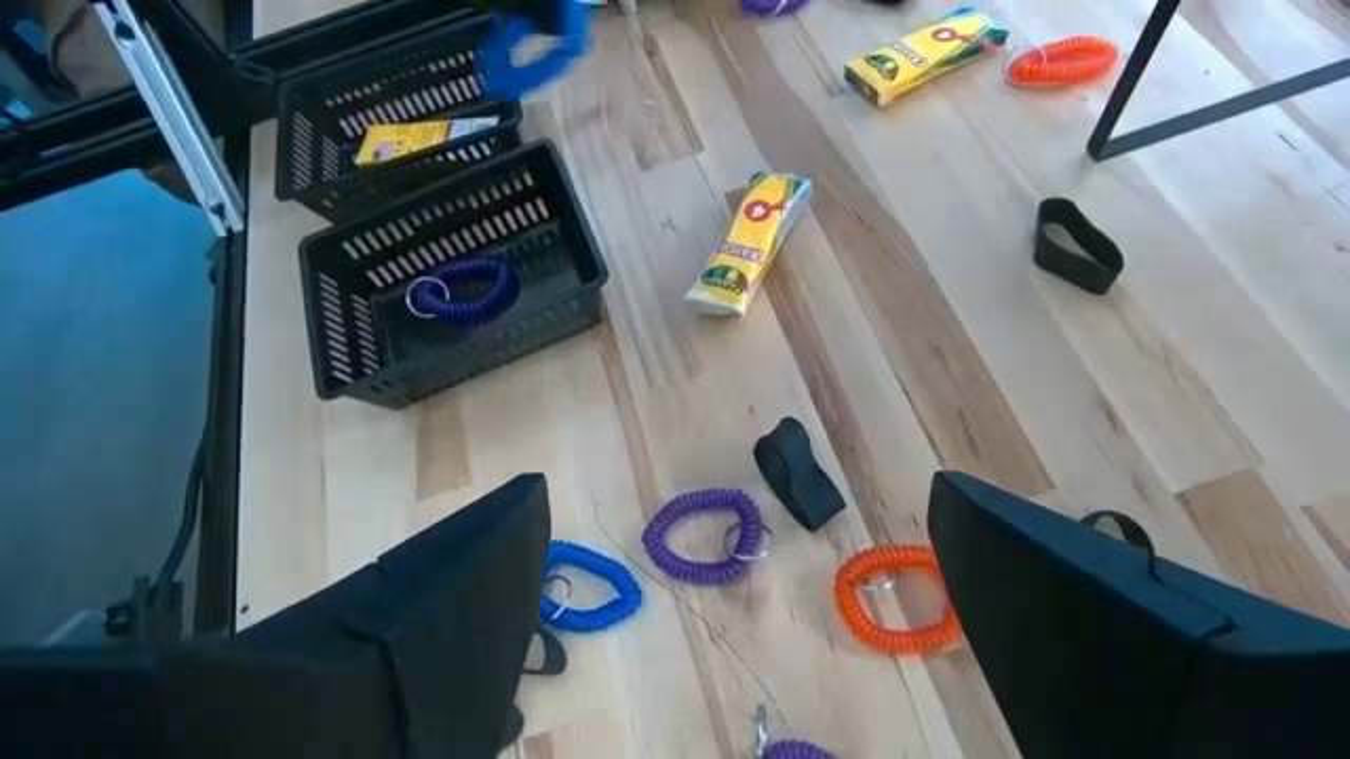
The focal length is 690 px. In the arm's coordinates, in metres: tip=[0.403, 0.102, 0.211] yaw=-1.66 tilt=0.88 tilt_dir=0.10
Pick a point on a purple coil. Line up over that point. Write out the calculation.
Purple coil: at (705, 572)
Going straight down, the gripper lands at: (826, 660)
Offset right in the image: about -0.051 m
Offset up in the image: about 0.039 m
Image right, in the arm's axes = (cos(yaw), sin(yaw)) = (cos(-1.66), sin(-1.66)) = (-0.089, -0.996)
Image up, in the arm's axes = (-sin(yaw), cos(yaw)) = (0.996, -0.089)
Move = offset right * image right + offset up * image up = -0.051 * (-0.089, -0.996) + 0.039 * (0.996, -0.089) = (0.043, 0.047) m
Target = tip + move = (0.403, 0.102) + (0.043, 0.047) = (0.446, 0.149) m
Length of the move = sqrt(0.043^2 + 0.047^2) = 0.064 m
Lined up before moving (within 0.02 m)? 0.064 >= 0.02, so no
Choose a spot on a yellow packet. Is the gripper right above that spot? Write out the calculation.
Yellow packet: at (775, 199)
Going straight down, the gripper lands at: (826, 660)
Offset right in the image: about -0.004 m
Offset up in the image: about 0.239 m
Image right, in the arm's axes = (cos(yaw), sin(yaw)) = (cos(-1.66), sin(-1.66)) = (-0.089, -0.996)
Image up, in the arm's axes = (-sin(yaw), cos(yaw)) = (0.996, -0.089)
Move = offset right * image right + offset up * image up = -0.004 * (-0.089, -0.996) + 0.239 * (0.996, -0.089) = (0.238, -0.017) m
Target = tip + move = (0.403, 0.102) + (0.238, -0.017) = (0.641, 0.085) m
Length of the move = sqrt(0.238^2 + (-0.017)^2) = 0.239 m
Lined up (within 0.02 m)? 0.239 >= 0.02, so no
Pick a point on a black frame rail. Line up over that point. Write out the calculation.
Black frame rail: at (1108, 146)
Going straight down, the gripper lands at: (826, 660)
Offset right in the image: about 0.186 m
Offset up in the image: about 0.273 m
Image right, in the arm's axes = (cos(yaw), sin(yaw)) = (cos(-1.66), sin(-1.66)) = (-0.089, -0.996)
Image up, in the arm's axes = (-sin(yaw), cos(yaw)) = (0.996, -0.089)
Move = offset right * image right + offset up * image up = 0.186 * (-0.089, -0.996) + 0.273 * (0.996, -0.089) = (0.255, -0.210) m
Target = tip + move = (0.403, 0.102) + (0.255, -0.210) = (0.658, -0.108) m
Length of the move = sqrt(0.255^2 + (-0.210)^2) = 0.330 m
Lined up before moving (within 0.02 m)? 0.330 >= 0.02, so no
